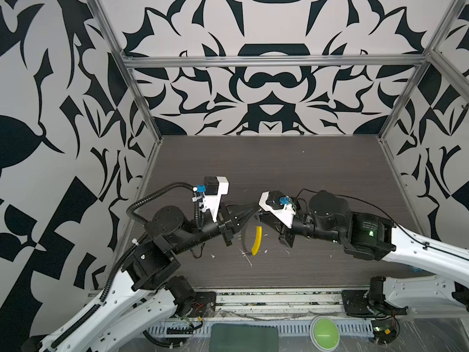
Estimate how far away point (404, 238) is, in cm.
44.5
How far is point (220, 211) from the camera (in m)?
0.511
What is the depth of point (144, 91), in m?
1.064
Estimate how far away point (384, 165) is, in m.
1.152
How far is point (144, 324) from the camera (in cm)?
57.7
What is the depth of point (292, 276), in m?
0.816
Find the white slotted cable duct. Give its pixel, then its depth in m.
(159, 328), 0.716 m
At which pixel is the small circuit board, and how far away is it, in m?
(385, 331), 0.713 m
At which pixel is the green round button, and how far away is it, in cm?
(324, 333), 69.6 cm
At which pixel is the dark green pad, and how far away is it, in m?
(241, 338), 0.697 m
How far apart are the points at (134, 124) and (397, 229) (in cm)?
106.0
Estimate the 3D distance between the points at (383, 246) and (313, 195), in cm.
15.2
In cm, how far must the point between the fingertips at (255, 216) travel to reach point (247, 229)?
4.3
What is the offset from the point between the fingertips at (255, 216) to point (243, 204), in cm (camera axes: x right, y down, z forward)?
-2.6, -4.0, -5.3
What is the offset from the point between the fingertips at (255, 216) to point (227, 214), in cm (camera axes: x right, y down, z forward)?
-5.8, -2.4, -8.4
